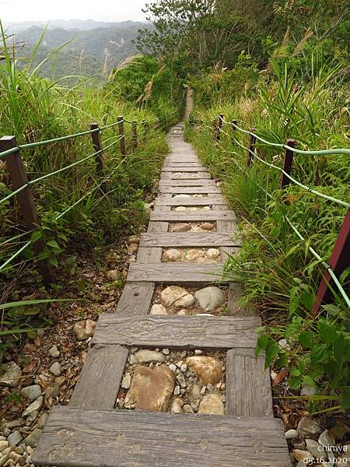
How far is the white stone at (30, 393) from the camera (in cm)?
121.1
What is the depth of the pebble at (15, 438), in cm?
104.5
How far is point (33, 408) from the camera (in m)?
1.156
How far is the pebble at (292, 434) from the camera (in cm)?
101.1
